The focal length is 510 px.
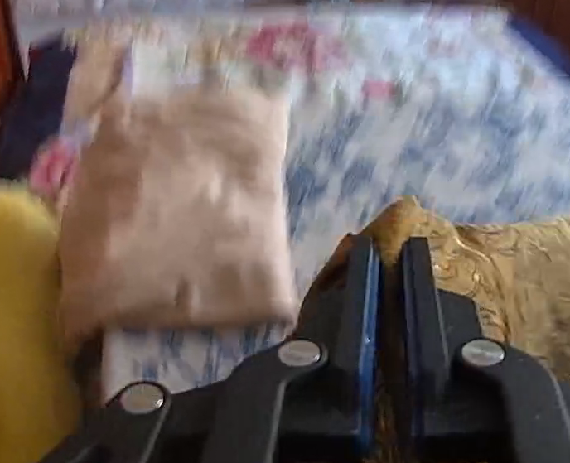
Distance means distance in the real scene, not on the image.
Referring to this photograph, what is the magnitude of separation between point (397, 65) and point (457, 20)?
45.6cm

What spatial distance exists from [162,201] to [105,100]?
2.368 feet

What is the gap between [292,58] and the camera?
48.27 inches

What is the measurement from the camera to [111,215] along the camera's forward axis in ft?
1.19

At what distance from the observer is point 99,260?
0.33 meters

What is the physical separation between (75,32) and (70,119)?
54.9 cm

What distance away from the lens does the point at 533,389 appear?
0.07 meters

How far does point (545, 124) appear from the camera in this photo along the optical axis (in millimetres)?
493

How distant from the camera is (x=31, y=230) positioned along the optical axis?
521mm

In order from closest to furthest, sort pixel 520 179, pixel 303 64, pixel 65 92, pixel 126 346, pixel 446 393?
1. pixel 446 393
2. pixel 126 346
3. pixel 520 179
4. pixel 65 92
5. pixel 303 64

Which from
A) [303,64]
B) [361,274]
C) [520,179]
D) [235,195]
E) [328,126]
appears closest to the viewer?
[361,274]

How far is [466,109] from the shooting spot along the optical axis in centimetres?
51.8

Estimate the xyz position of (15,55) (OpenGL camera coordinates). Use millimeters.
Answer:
(-722, 400, -1134)

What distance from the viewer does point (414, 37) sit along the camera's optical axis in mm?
1337

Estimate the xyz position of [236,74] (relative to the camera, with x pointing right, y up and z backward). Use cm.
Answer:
(-12.1, 36.2, -116.0)

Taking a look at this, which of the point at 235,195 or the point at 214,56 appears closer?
the point at 235,195

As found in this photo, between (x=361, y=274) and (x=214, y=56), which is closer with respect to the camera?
(x=361, y=274)

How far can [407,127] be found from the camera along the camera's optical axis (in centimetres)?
49.6

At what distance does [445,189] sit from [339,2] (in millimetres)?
1665

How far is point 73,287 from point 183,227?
0.09m

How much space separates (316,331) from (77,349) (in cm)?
29.7

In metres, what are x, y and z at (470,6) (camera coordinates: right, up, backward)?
(0.885, 1.086, -2.178)

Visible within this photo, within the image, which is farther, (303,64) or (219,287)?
(303,64)
